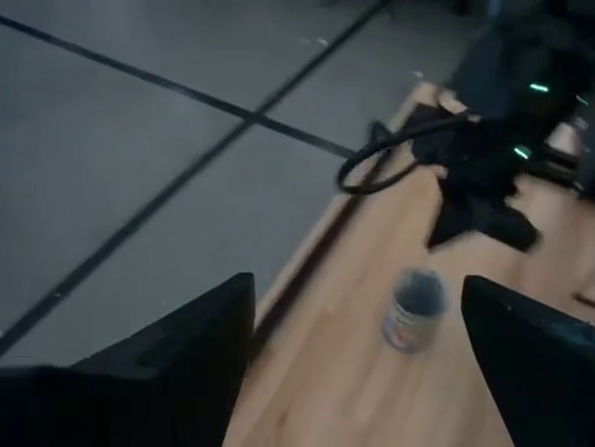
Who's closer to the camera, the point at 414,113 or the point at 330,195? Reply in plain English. The point at 414,113, I think.
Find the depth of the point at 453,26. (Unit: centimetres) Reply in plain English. Close to 303 cm.
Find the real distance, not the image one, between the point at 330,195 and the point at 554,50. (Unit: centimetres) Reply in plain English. About 168 cm, straight-line.
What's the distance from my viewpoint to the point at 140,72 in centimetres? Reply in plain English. 274 cm.
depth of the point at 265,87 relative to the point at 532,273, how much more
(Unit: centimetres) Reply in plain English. Just about 203 cm.
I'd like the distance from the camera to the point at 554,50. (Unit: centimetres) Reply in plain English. About 25 cm.
